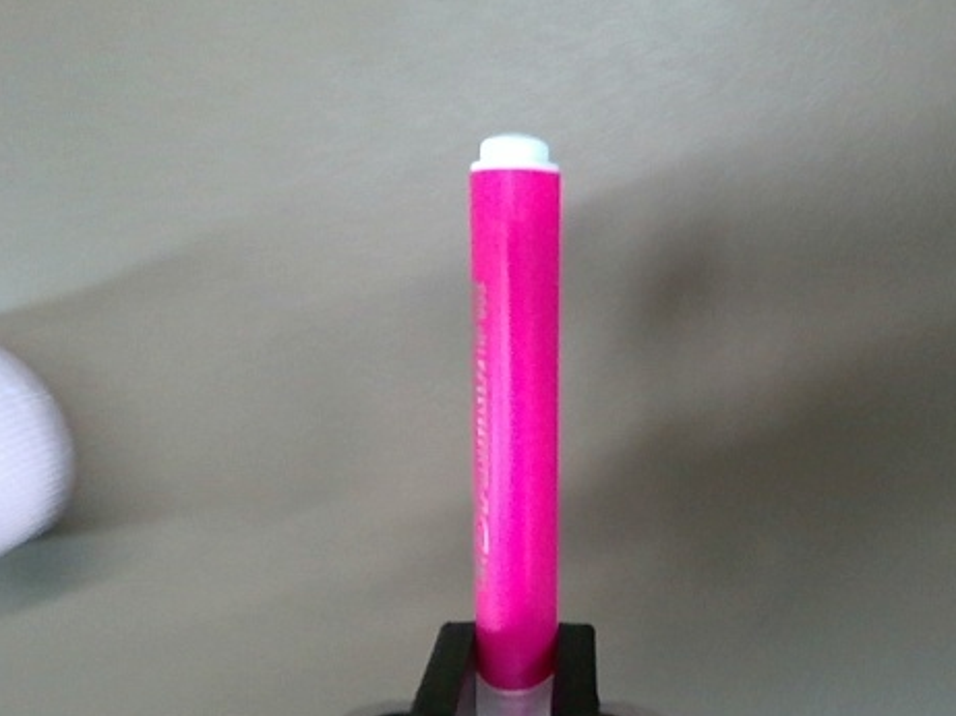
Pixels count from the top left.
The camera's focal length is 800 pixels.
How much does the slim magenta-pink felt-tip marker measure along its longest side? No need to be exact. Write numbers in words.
ten centimetres
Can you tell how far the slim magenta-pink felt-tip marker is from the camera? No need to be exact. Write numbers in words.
twelve centimetres
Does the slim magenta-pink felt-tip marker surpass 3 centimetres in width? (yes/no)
no
